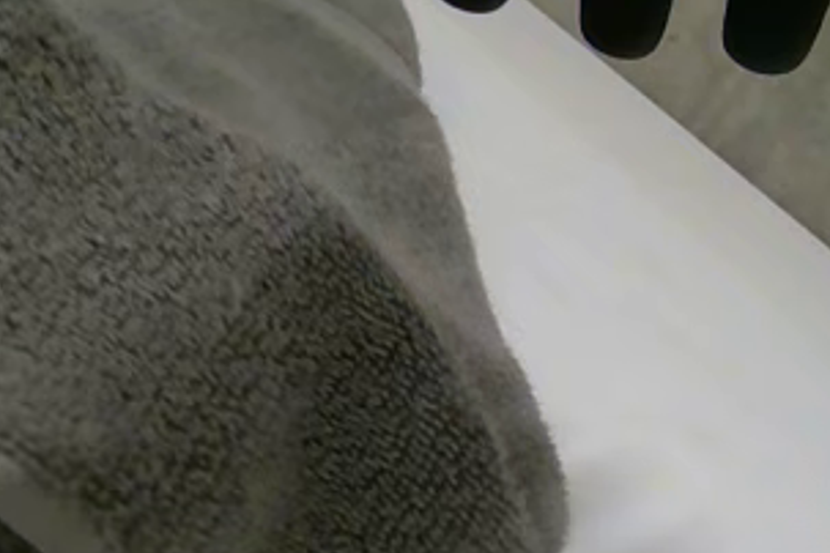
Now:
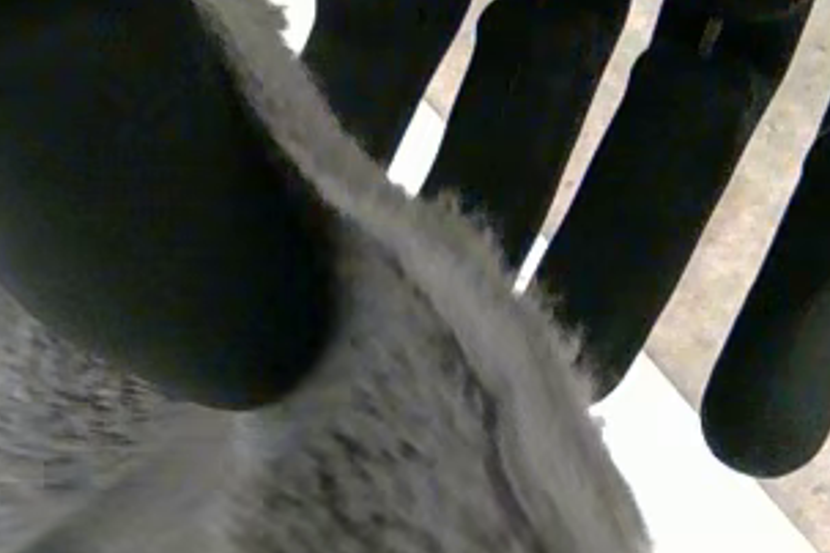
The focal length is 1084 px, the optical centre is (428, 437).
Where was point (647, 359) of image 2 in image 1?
[781, 208]
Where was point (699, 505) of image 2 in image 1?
out of view
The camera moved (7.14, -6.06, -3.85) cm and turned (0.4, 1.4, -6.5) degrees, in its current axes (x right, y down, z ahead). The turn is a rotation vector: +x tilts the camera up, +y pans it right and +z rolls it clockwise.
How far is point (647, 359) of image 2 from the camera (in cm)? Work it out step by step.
In image 1: (781, 208)
Lens distortion: small
Without the rotation = (781, 208) rotated by (-0.4, -1.4, 6.5) degrees = (774, 257)
Parallax in x = 774 − 647 = 127 px
Pixels from centre = 774 − 428 = 346 px
Depth = (focal length × move right − pixels from centre × move ahead) / parallax = (1084 × 7.14 − 346 × (-3.85)) / 127 = (7739.76 − (-1332.1)) / 127 = 9071.86 / 127 = 71.4 cm
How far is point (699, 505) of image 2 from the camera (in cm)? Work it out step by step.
In image 1: out of view, so can't triangulate
Depth by eye ≈ 59.8 cm
